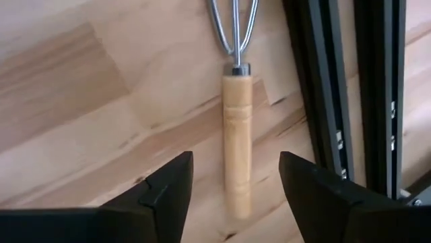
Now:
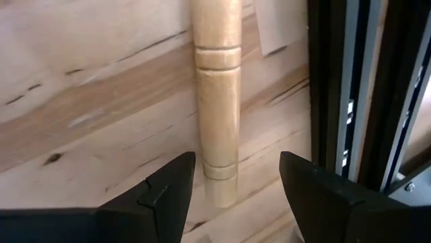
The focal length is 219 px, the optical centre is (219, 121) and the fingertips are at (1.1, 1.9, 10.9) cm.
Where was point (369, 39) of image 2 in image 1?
[341, 86]
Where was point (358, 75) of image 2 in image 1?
[339, 111]
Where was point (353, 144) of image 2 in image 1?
[348, 165]
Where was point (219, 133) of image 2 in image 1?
[237, 160]
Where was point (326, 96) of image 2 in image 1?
[319, 128]
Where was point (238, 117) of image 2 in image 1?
[250, 146]
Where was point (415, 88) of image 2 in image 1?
[393, 118]
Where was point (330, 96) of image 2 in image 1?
[321, 128]
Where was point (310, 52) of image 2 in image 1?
[303, 98]
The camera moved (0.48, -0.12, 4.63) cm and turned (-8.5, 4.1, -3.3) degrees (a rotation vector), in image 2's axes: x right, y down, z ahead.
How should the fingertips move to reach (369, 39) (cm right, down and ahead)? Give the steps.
In image 1: (341, 86)
Lens distortion: small
Without the rotation = (341, 86) rotated by (8.5, -4.1, 3.3) degrees = (327, 60)
Disparity in x = 327 - 369 = -42 px
Pixels from centre = 327 - 219 = 108 px
Depth = (focal length · move right - pixels from centre · move ahead) / disparity = (219 · 0.48 - 108 · 4.63) / (-42) = (105.12 - 500.04) / (-42) = -394.92 / (-42) = 9.4 cm
Right of the camera = (x - centre x) · depth / focal length = (369 - 219) · 9.4 / 219 = 6.4 cm
Down from the camera = (y - centre y) · depth / focal length = (39 - 121) · 9.4 / 219 = -3.5 cm
Offset = (right, down, depth) - fingertips = (6.4, -3.5, 9.4) - (1.1, 1.9, 10.9) = (5.3, -5.4, -1.5) cm
Between the fingers? no
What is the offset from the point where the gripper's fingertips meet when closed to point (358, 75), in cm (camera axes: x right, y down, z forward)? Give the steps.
In image 1: (339, 111)
Lens distortion: small
Without the rotation = (339, 111) rotated by (8.5, -4.1, 3.3) degrees = (322, 85)
Disparity in x = 322 - 358 = -36 px
Pixels from centre = 322 - 219 = 103 px
Depth = (focal length · move right - pixels from centre · move ahead) / disparity = (219 · 0.48 - 103 · 4.63) / (-36) = (105.12 - 476.89) / (-36) = -371.77 / (-36) = 10.3 cm
Right of the camera = (x - centre x) · depth / focal length = (358 - 219) · 10.3 / 219 = 6.5 cm
Down from the camera = (y - centre y) · depth / focal length = (75 - 121) · 10.3 / 219 = -2.2 cm
Offset = (right, down, depth) - fingertips = (6.5, -2.2, 10.3) - (1.1, 1.9, 10.9) = (5.4, -4.1, -0.6) cm
Between the fingers? no
